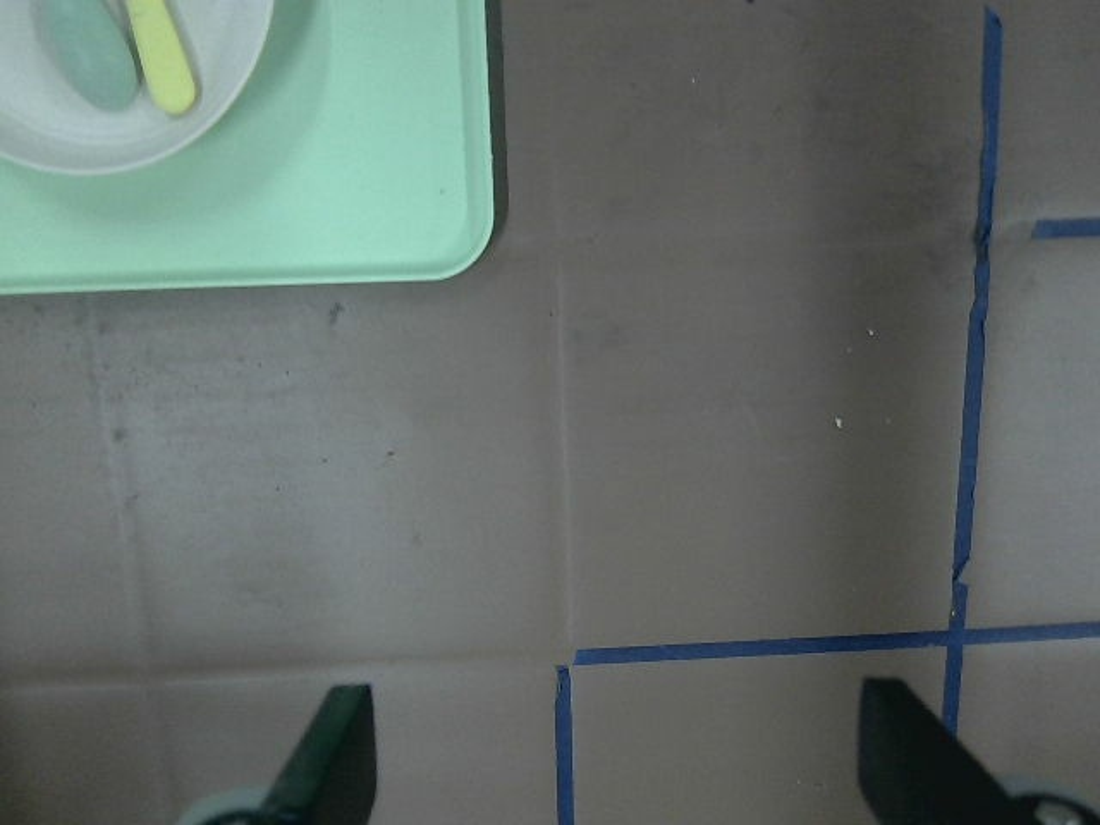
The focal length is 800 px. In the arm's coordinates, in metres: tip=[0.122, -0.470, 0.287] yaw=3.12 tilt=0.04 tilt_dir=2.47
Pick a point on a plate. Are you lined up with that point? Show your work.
Plate: pixel (52, 129)
Where the gripper would land: (561, 450)
Error right in the picture ≈ -0.257 m
Error up in the picture ≈ 0.174 m
Picture right, in the arm's axes = (cos(yaw), sin(yaw)) = (cos(3.12), sin(3.12)) = (-1.000, 0.022)
Picture up, in the arm's axes = (-sin(yaw), cos(yaw)) = (-0.022, -1.000)
Move = error right · picture right + error up · picture up = -0.257 · (-1.000, 0.022) + 0.174 · (-0.022, -1.000) = (0.253, -0.180) m
New position = tip + move = (0.122, -0.470) + (0.253, -0.180) = (0.375, -0.650) m
Length of the move = √(0.253² + (-0.180)²) = 0.310 m
Lined up (within 0.02 m)? 0.310 ≥ 0.02, so no
